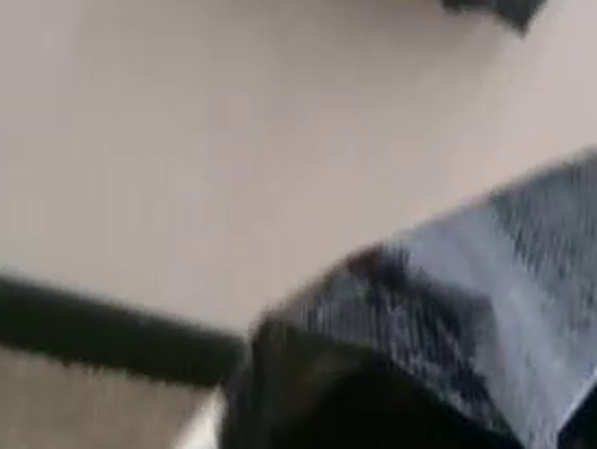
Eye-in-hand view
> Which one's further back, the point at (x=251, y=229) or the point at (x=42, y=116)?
the point at (x=251, y=229)
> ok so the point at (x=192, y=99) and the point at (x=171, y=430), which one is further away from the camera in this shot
the point at (x=171, y=430)
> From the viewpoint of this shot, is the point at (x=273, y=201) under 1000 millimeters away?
yes
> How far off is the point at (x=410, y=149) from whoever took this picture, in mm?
561 millimeters
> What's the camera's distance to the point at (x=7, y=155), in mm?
505 millimeters
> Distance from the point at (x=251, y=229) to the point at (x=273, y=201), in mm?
27 millimeters
